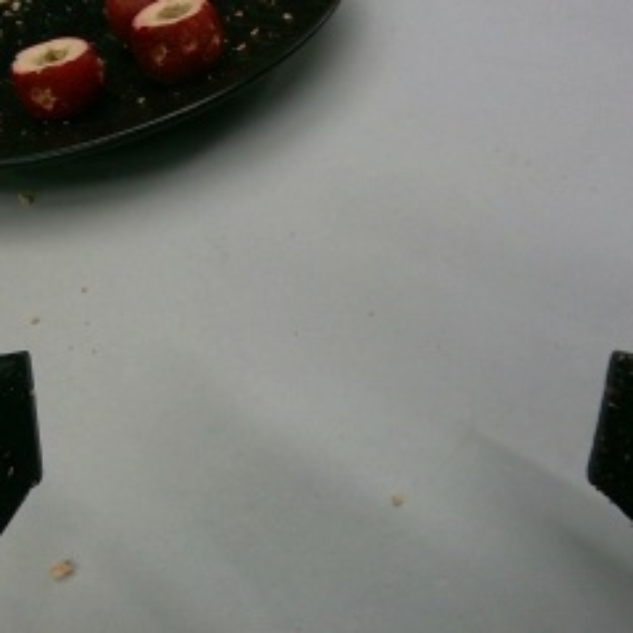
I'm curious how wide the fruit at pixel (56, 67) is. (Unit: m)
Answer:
0.029
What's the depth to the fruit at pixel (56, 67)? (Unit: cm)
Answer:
17.7
